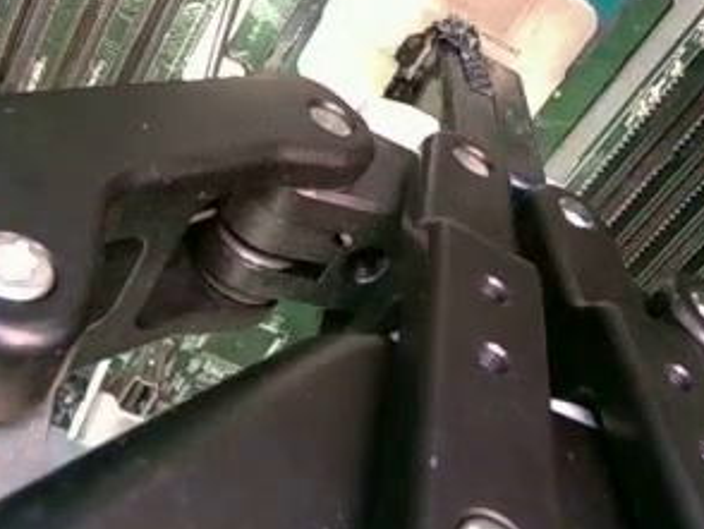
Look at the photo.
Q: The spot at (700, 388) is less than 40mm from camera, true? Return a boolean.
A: false
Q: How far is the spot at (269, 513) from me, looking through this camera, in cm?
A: 6.9
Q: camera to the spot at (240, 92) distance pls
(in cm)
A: 11.0
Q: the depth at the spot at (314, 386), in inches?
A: 3.2
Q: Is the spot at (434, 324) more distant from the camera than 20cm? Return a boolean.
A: false
